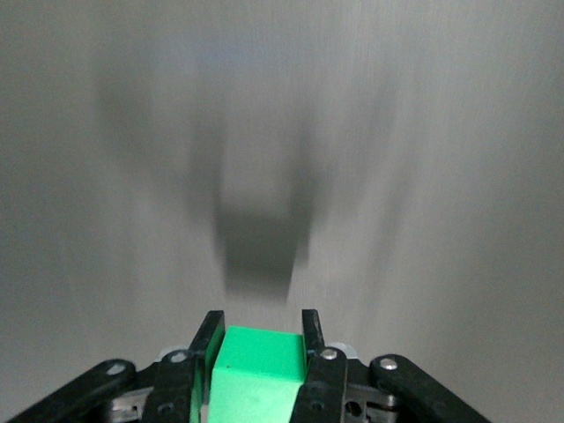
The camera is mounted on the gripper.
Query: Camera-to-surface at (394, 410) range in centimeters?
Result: 10.2 centimetres
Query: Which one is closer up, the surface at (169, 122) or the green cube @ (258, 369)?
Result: The green cube @ (258, 369)
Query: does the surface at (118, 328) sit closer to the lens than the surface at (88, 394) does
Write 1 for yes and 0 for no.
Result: 0
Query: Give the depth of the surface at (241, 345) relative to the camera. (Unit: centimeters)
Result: 13.5 centimetres
